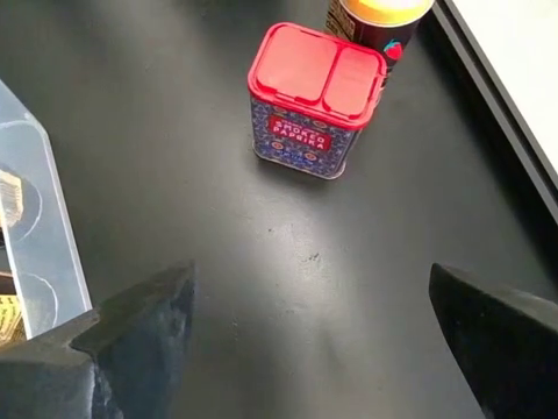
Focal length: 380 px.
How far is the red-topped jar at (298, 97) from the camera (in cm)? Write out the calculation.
Actual span ≈ 6.4 cm
Edge pixels: (248, 81), (369, 120)
Apparent span = √((369 − 248)² + (120 − 81)²) = 127 px
Distance from the camera = focal length × actual span ÷ apparent span = 380 × 6.4 ÷ 127 = 19.1 cm
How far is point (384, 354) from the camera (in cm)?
23.8
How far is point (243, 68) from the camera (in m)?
0.286
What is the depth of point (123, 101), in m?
0.274
